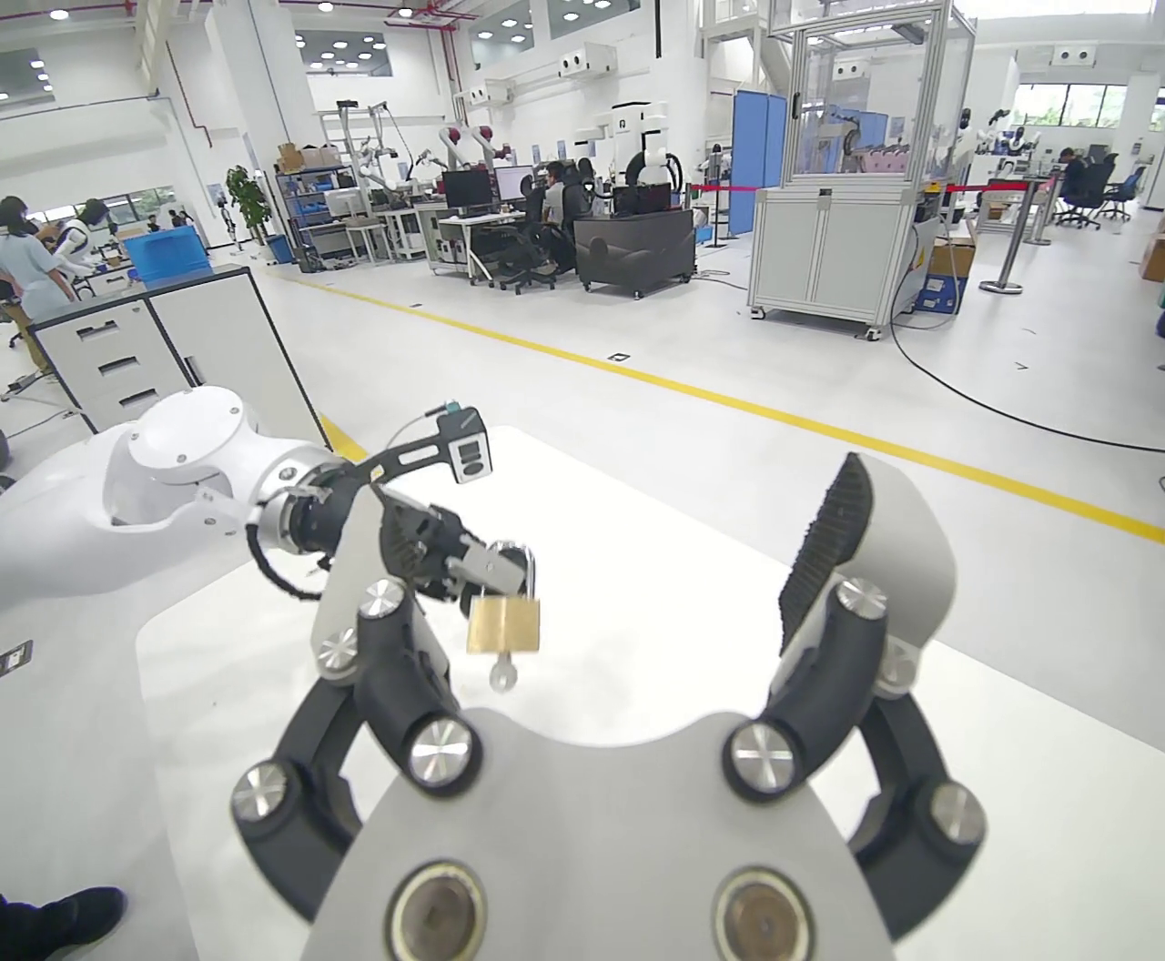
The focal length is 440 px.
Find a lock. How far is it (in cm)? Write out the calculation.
Pixel: (503, 622)
Opposite edges: (470, 617), (539, 617)
Apparent span = 539 - 470 = 69 px
Physical span ≈ 4.2 cm
Depth = focal length * physical span / apparent span = 440 * 4.2 / 69 = 26.8 cm
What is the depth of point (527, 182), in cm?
460.1
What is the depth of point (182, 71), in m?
5.162
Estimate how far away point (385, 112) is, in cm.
586.5
